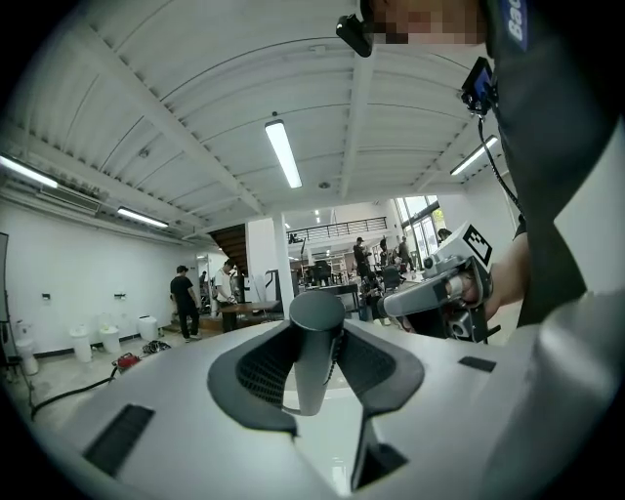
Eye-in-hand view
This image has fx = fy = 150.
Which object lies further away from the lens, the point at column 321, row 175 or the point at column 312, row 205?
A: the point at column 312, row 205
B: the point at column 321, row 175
A
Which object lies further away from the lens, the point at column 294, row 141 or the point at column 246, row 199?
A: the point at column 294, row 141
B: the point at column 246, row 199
B
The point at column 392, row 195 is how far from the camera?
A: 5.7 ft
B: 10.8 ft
B
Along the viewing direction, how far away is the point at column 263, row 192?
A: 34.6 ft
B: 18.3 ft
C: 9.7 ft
C
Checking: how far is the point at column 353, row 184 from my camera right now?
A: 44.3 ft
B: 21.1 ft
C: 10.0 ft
C
